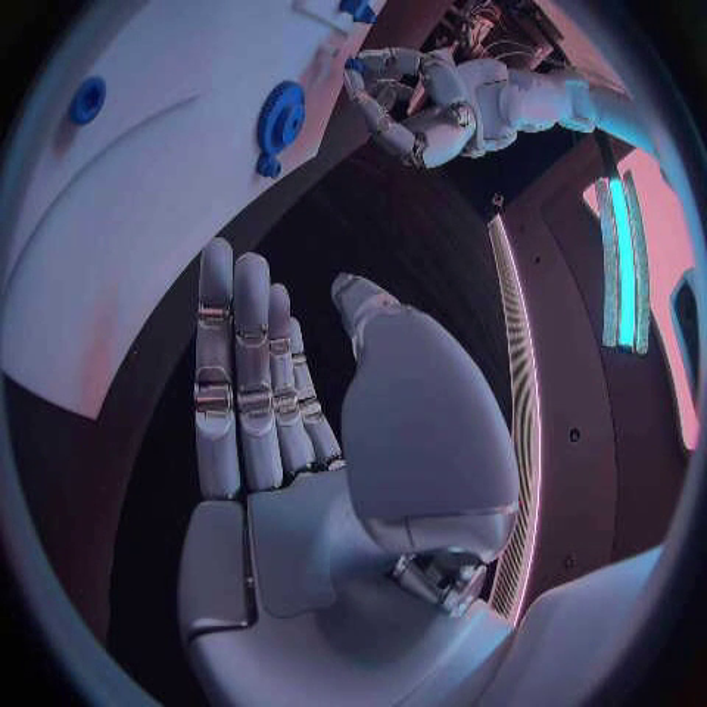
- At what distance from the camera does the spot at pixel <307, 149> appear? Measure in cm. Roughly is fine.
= 23
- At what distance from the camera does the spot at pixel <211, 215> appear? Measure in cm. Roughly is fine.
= 13
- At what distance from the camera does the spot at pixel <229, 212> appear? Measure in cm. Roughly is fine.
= 16
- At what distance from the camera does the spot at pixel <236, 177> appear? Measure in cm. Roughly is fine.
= 14
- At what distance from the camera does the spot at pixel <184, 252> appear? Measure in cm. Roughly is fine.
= 12
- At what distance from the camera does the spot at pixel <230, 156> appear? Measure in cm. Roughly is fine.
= 11
